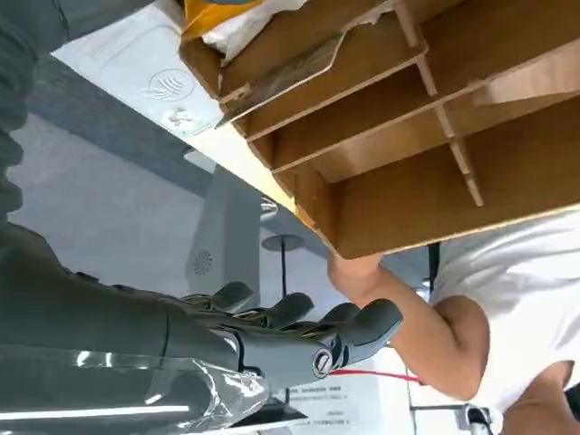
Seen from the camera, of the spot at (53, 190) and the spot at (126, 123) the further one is the spot at (53, 190).
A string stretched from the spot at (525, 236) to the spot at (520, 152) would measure 0.626 m.
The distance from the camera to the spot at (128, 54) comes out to 0.236 m.
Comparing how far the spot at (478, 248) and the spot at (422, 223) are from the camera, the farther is the spot at (478, 248).
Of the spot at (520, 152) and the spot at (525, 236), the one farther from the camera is the spot at (525, 236).
